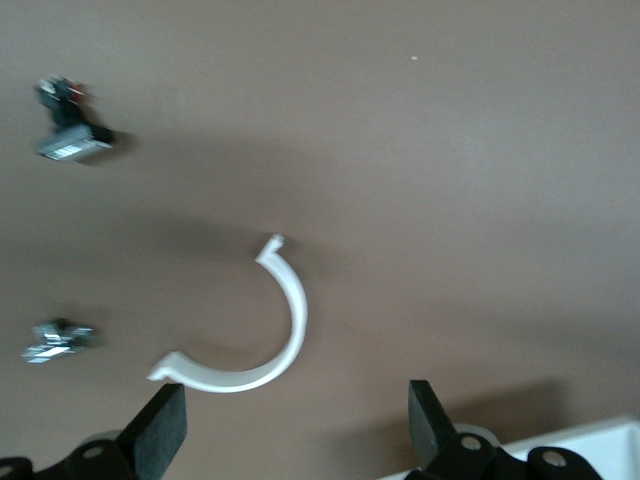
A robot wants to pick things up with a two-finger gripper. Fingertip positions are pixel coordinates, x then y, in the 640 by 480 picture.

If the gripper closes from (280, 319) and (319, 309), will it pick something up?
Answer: Yes

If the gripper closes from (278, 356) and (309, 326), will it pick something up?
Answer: No

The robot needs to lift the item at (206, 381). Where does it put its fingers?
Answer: [[246, 357], [277, 387]]

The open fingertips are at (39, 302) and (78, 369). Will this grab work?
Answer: Yes

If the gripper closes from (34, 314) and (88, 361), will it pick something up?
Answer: Yes

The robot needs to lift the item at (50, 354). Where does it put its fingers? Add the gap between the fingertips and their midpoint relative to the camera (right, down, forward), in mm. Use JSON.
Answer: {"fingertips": [[41, 309], [69, 365]], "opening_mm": 67, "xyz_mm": [-279, 98, 401]}

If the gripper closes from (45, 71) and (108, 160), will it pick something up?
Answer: Yes

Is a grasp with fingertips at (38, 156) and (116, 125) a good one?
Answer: Yes

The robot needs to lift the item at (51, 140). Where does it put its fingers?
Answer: [[39, 81], [111, 155]]

